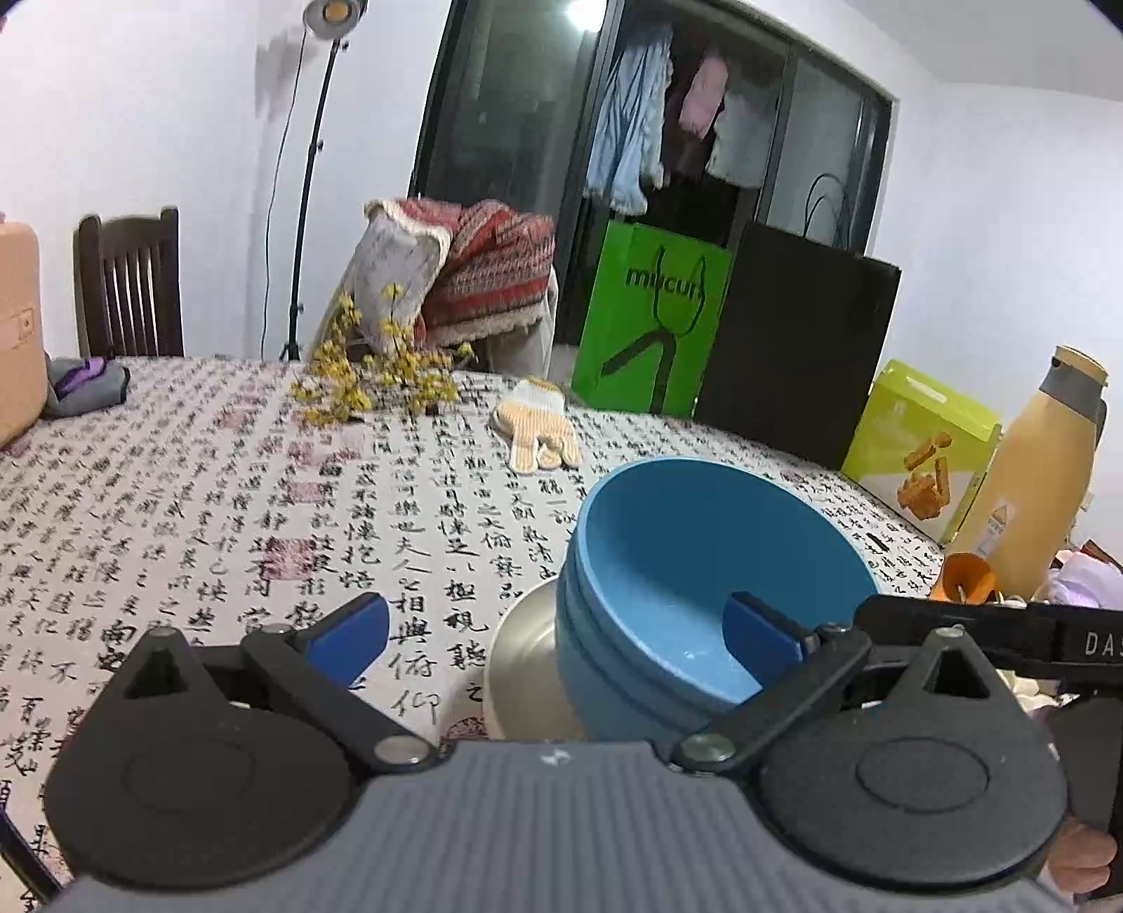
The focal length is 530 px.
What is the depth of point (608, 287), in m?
0.733
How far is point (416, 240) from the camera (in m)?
1.054
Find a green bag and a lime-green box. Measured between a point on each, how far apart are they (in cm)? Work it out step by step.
Green bag: at (648, 319), depth ≈ 73.0 cm
Lime-green box: at (919, 449), depth ≈ 62.2 cm
Offset across the image ≈ 43.0 cm
Depth offset = 73.0 - 62.2 = 10.8 cm
Straight-line distance = sqrt(offset across the image^2 + depth offset^2) = sqrt(43.0^2 + 10.8^2) = 44.3 cm
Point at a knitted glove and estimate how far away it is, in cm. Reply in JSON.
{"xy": [536, 425], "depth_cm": 62.0}
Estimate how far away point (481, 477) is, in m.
0.517
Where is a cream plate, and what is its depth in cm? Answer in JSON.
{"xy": [523, 667], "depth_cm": 26.8}
